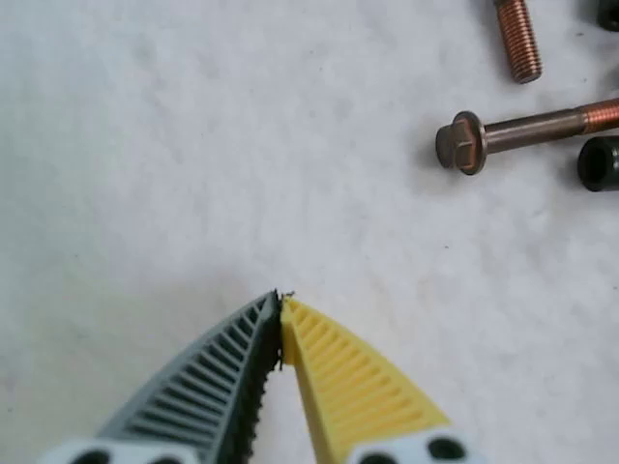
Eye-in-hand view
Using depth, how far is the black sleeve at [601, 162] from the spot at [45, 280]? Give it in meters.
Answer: I get 0.190 meters.
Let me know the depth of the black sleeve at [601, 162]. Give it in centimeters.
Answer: It's roughly 14.1 centimeters from the lens.
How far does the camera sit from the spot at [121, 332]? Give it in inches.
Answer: It's 5.8 inches away.
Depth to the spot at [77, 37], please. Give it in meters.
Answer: The depth is 0.168 meters.
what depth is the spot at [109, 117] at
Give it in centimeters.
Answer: About 16.1 centimeters from the camera.
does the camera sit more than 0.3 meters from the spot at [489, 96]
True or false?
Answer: false
